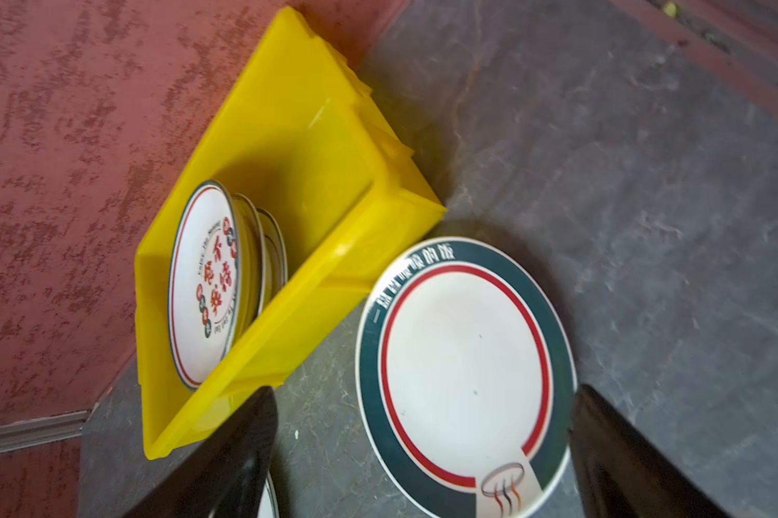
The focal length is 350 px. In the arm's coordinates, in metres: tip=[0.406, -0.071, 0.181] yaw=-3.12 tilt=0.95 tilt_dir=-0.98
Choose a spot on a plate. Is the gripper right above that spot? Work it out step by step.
Plate: at (463, 357)
Where the gripper would land: (568, 365)
Error right in the picture ≈ -0.079 m
Error up in the picture ≈ -0.001 m
Picture right, in the arm's axes = (cos(yaw), sin(yaw)) = (cos(-3.12), sin(-3.12)) = (-1.000, -0.022)
Picture up, in the arm's axes = (-sin(yaw), cos(yaw)) = (0.022, -1.000)
Move = error right × picture right + error up × picture up = -0.079 × (-1.000, -0.022) + (-0.001) × (0.022, -1.000) = (0.079, 0.003) m
Goal = tip + move = (0.406, -0.071) + (0.079, 0.003) = (0.485, -0.068) m
Distance to move = √(0.079² + 0.003²) = 0.079 m
Lined up (within 0.02 m)? 0.079 ≥ 0.02, so no
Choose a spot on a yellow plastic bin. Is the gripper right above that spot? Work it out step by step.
Yellow plastic bin: at (300, 146)
Where the gripper would land: (568, 365)
Error right in the picture ≈ -0.287 m
Error up in the picture ≈ 0.215 m
Picture right, in the arm's axes = (cos(yaw), sin(yaw)) = (cos(-3.12), sin(-3.12)) = (-1.000, -0.022)
Picture up, in the arm's axes = (-sin(yaw), cos(yaw)) = (0.022, -1.000)
Move = error right × picture right + error up × picture up = -0.287 × (-1.000, -0.022) + 0.215 × (0.022, -1.000) = (0.292, -0.209) m
Goal = tip + move = (0.406, -0.071) + (0.292, -0.209) = (0.698, -0.280) m
Distance to move = √(0.292² + (-0.209)²) = 0.359 m
Lined up (within 0.02 m)? 0.359 ≥ 0.02, so no
